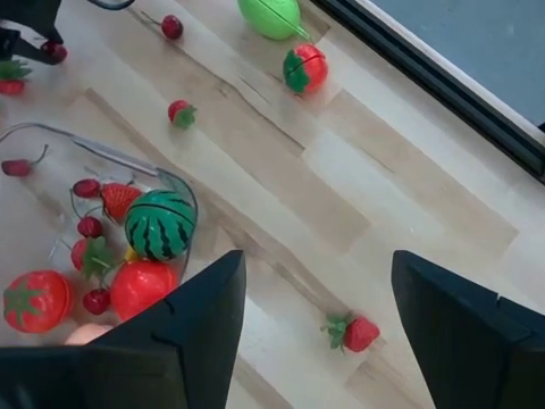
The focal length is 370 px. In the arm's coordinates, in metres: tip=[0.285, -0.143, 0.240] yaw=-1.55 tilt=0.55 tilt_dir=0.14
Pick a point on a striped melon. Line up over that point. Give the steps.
Striped melon: at (161, 224)
Spot straight below the gripper: (323, 269)
Offset right in the image ≈ -0.132 m
Offset up in the image ≈ 0.036 m
Image right, in the arm's axes = (cos(yaw), sin(yaw)) = (cos(-1.55), sin(-1.55)) = (0.021, -1.000)
Image up, in the arm's axes = (-sin(yaw), cos(yaw)) = (1.000, 0.021)
Move = offset right * image right + offset up * image up = -0.132 * (0.021, -1.000) + 0.036 * (1.000, 0.021) = (0.033, 0.133) m
New position = tip + move = (0.285, -0.143) + (0.033, 0.133) = (0.318, -0.010) m
Distance to move = sqrt(0.033^2 + 0.133^2) = 0.137 m
Lined up before the move (within 0.02 m)? 0.137 >= 0.02, so no
